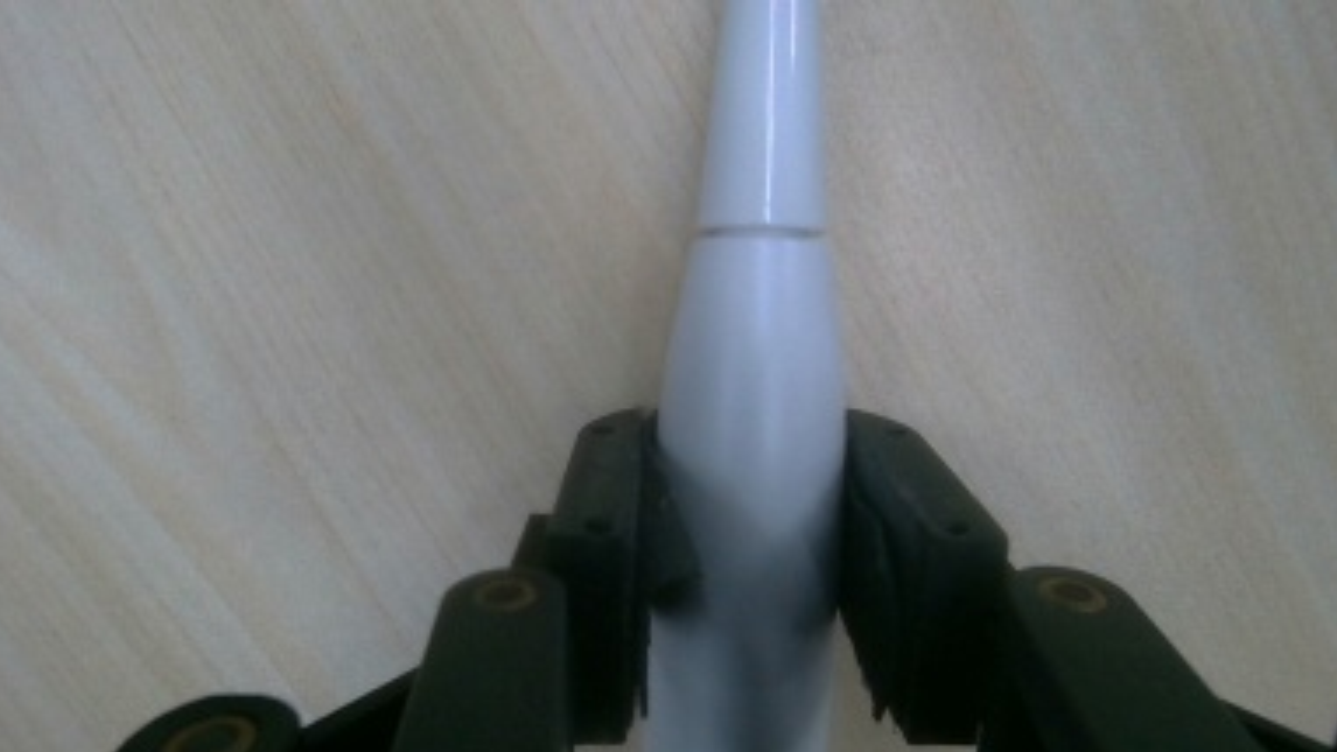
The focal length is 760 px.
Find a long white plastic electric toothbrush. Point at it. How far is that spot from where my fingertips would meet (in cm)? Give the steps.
Where the fingertips would meet: at (730, 463), depth ≈ 11.2 cm
Long white plastic electric toothbrush: at (754, 372), depth ≈ 8.2 cm
Forward = object depth - fingertip depth = 8.2 - 11.2 = -3.0 cm
Right of the fingertips ≈ 0.0 cm
Down from the fingertips ≈ -1.2 cm
Distance = sqrt(forward^2 + right^2 + down^2) = sqrt((-3.0)^2 + 0.0^2 + (-1.2)^2) = 3.2 cm
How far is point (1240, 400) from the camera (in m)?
0.112
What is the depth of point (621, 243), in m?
0.110
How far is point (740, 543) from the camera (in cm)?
8.3
